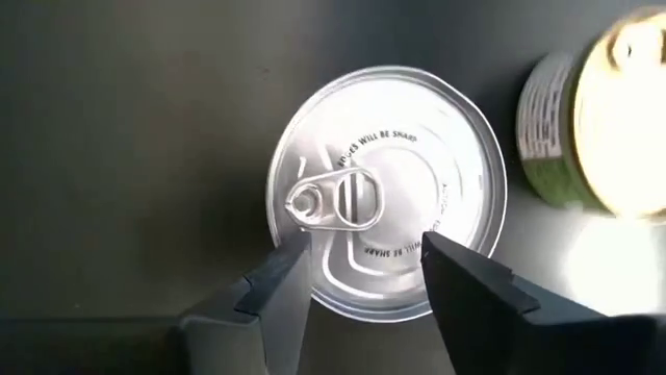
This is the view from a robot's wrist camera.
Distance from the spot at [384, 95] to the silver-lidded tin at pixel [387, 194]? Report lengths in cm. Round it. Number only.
3
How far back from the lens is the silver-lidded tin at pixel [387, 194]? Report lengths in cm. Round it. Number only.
11
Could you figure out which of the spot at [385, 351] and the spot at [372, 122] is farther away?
spot at [385, 351]
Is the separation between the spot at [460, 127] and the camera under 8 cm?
No.
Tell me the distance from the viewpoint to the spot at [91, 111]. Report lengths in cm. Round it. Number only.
11
